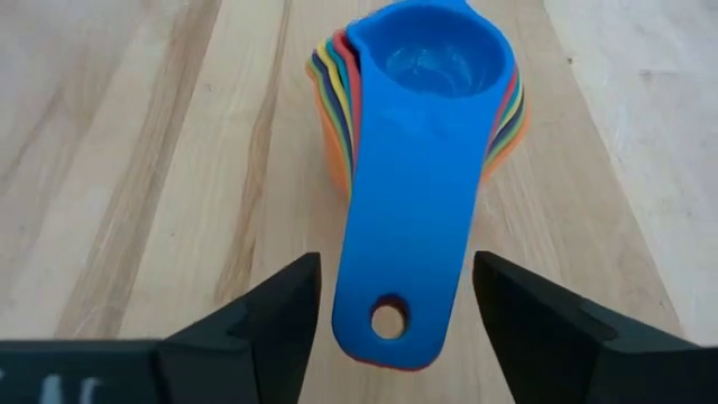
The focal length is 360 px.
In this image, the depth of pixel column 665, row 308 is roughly 16 centimetres.
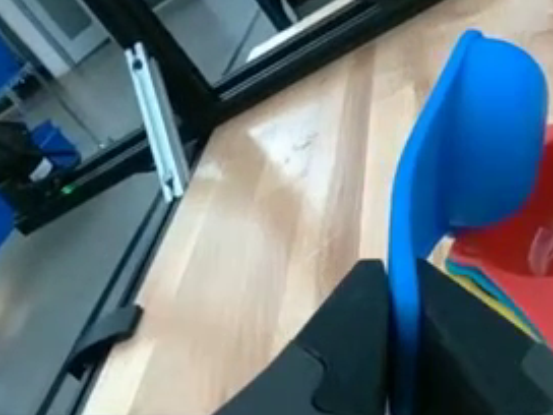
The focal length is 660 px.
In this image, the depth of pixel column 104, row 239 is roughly 345 centimetres.
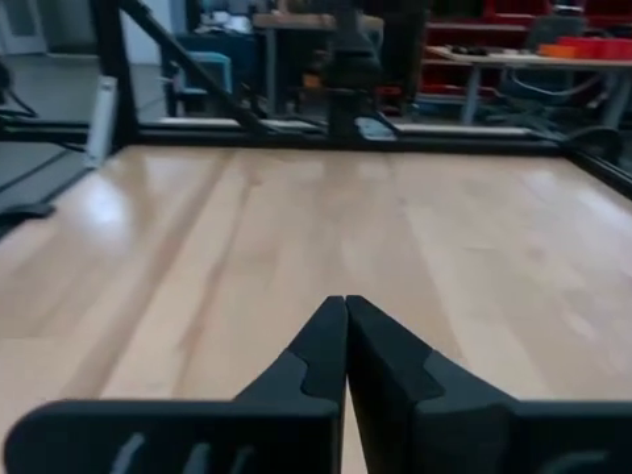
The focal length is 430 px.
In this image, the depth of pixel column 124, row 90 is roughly 65 centimetres.
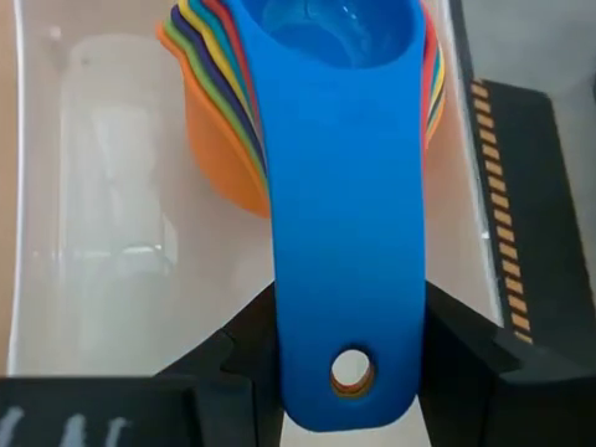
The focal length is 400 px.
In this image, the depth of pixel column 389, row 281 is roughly 8 centimetres.
